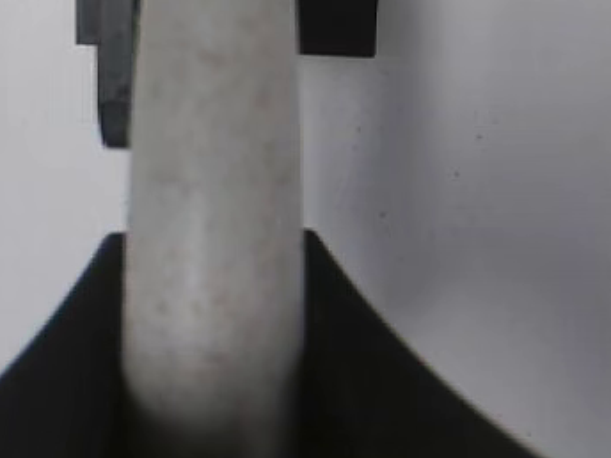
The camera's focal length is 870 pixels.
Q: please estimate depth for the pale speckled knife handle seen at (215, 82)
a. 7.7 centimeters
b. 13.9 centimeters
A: a.
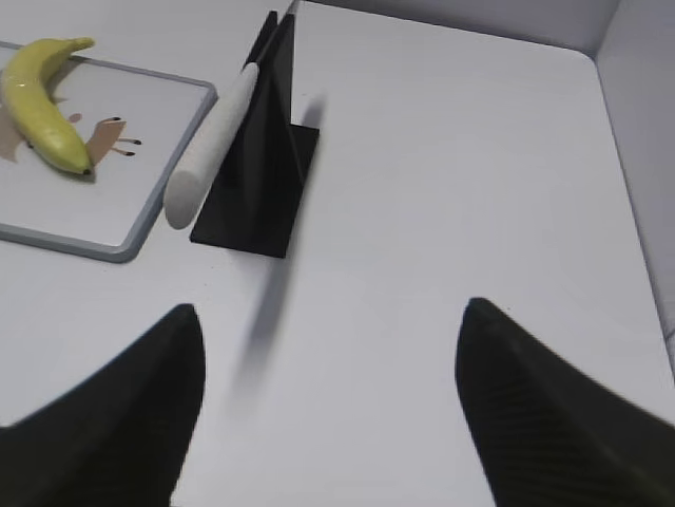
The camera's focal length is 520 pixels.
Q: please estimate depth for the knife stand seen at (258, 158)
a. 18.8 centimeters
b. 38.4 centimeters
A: b.
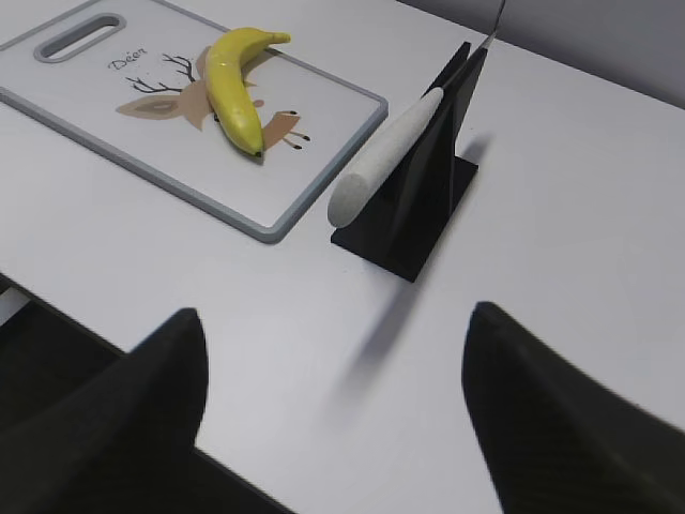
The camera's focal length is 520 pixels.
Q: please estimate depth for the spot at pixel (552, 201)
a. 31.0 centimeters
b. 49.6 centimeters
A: b.
